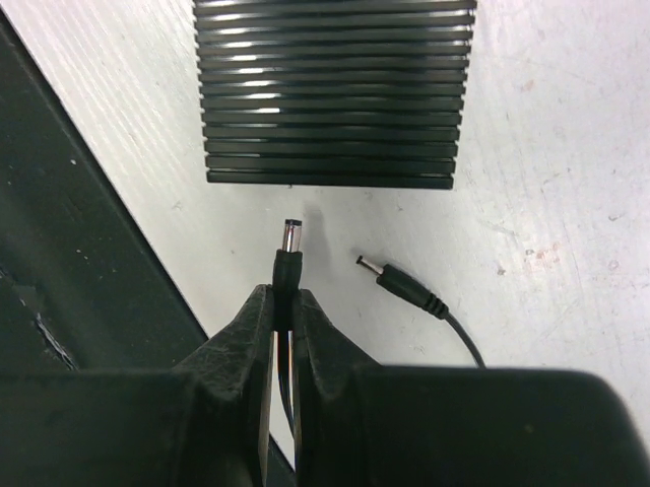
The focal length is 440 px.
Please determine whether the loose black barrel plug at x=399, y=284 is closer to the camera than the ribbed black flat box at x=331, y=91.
No.
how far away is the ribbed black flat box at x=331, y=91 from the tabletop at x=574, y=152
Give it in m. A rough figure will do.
My estimate is 0.08 m.
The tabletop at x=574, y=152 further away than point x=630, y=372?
No.
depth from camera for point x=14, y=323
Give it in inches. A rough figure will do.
About 7 in from the camera.
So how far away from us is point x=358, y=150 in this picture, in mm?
Around 122 mm.
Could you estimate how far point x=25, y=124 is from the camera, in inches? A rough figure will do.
6 in or so.
